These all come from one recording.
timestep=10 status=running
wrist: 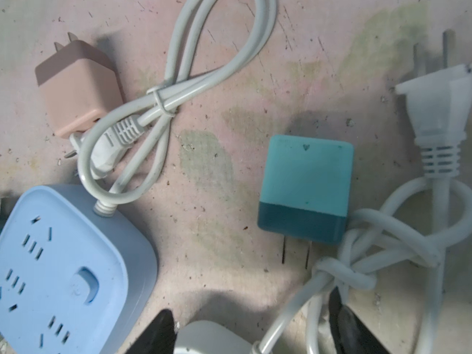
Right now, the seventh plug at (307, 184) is 58mm from the gripper tips.
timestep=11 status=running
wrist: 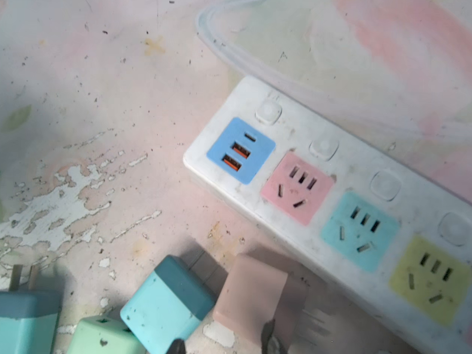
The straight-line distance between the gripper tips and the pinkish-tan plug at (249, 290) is 50mm.
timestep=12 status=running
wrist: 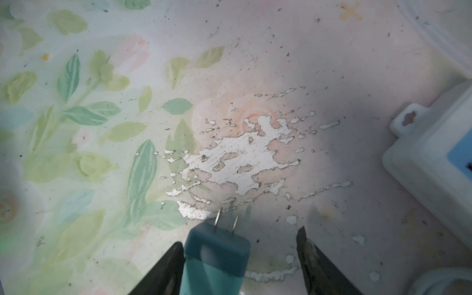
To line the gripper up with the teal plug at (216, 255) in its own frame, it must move 7mm down.
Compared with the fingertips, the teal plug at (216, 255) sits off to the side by 13mm left.
